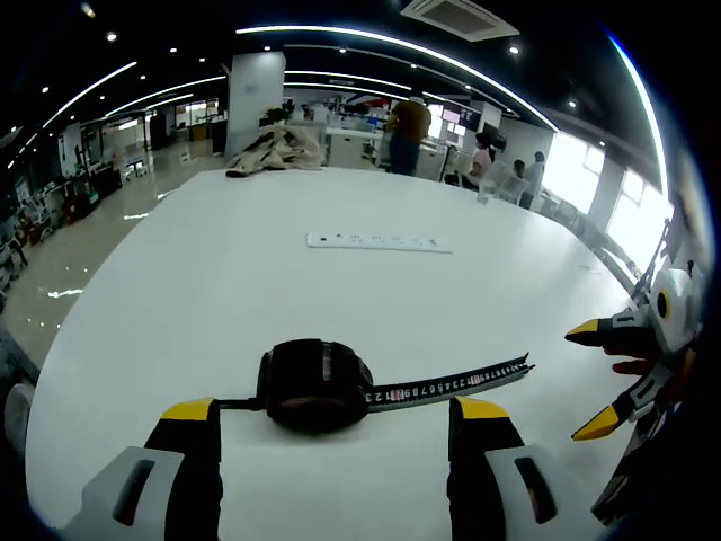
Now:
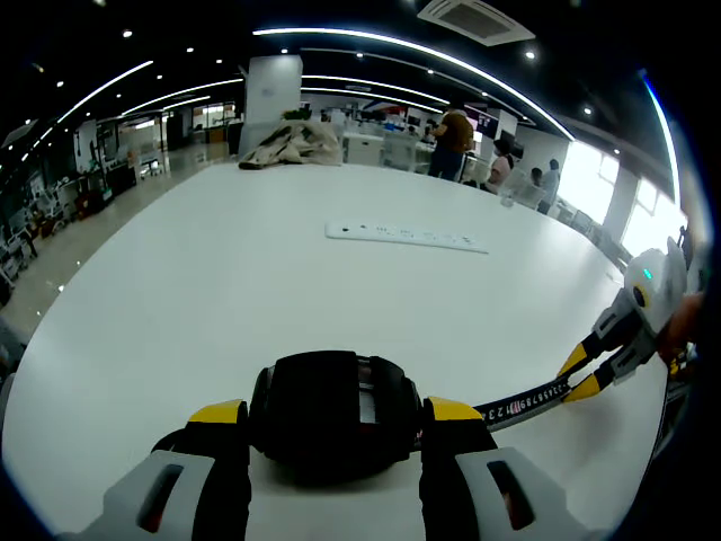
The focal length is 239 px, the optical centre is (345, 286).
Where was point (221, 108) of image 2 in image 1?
[204, 105]
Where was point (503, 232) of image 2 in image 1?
[473, 231]
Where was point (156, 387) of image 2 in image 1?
[178, 380]
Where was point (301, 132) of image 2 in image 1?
[283, 137]
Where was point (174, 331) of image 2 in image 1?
[187, 335]
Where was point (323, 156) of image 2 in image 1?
[305, 161]
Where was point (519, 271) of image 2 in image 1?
[484, 269]
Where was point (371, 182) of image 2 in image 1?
[350, 186]
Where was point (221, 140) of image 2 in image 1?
[204, 137]
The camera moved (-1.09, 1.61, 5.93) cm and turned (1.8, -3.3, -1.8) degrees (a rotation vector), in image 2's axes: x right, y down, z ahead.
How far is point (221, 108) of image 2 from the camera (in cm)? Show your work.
In image 1: (204, 105)
Lens distortion: too large to triangulate
Estimated depth ~ 404.6 cm
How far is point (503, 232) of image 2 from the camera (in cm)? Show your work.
In image 1: (473, 231)
Lens distortion: too large to triangulate
Estimated depth ~ 50.1 cm
